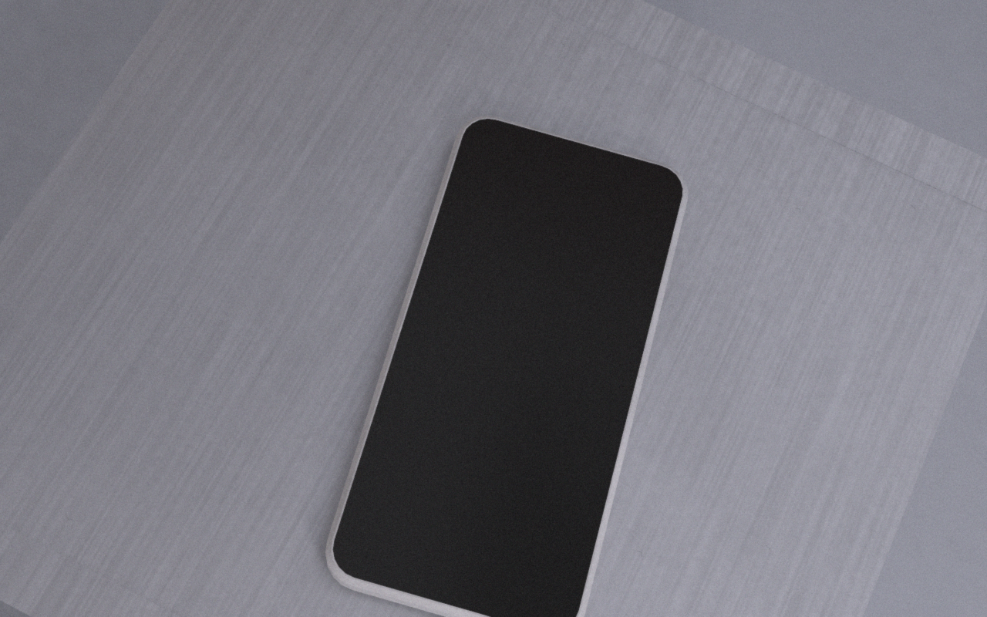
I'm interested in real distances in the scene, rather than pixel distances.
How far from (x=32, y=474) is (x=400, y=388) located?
0.343 ft

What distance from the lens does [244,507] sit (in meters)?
0.44

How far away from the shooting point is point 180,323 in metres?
0.46

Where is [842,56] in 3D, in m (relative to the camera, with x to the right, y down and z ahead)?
(0.198, -0.143, 0.892)

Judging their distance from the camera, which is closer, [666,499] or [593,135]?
[666,499]

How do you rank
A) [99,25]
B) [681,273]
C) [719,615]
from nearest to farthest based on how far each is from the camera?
[719,615] → [681,273] → [99,25]

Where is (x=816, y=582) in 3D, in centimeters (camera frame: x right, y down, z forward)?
(9.1, 7.7, 44.2)

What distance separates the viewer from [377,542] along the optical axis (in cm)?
42.8

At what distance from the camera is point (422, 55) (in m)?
0.50

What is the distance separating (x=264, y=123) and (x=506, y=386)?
0.374ft

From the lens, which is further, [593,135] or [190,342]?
[593,135]

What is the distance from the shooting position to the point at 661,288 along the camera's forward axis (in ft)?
1.52

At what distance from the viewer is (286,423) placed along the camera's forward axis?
0.45 m

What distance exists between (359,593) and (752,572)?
0.361 ft

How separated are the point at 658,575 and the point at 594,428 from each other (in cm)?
4.5

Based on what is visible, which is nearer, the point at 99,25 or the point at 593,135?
the point at 593,135

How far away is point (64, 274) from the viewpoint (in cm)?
45.9

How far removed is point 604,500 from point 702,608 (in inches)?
1.60

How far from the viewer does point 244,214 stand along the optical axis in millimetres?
471

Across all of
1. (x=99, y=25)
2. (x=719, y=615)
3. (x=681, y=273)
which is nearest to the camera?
(x=719, y=615)

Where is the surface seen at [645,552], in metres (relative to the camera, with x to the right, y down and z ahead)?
(0.043, 0.069, 0.441)

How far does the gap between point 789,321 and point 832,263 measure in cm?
2.5

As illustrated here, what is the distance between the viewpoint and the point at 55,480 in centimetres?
43.5
